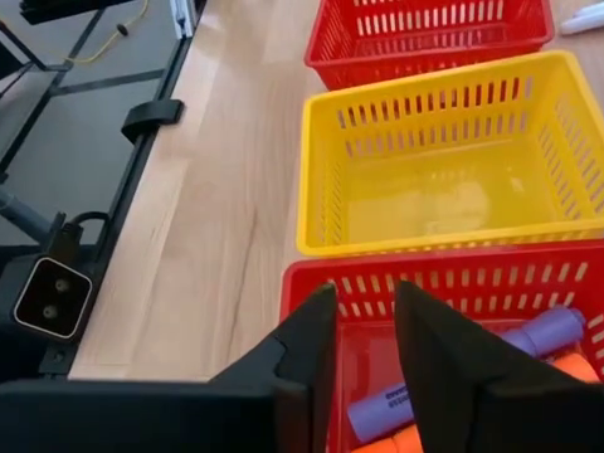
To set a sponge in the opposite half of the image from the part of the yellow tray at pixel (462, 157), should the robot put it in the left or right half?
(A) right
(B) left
B

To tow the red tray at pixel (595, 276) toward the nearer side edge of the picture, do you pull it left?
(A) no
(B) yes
A

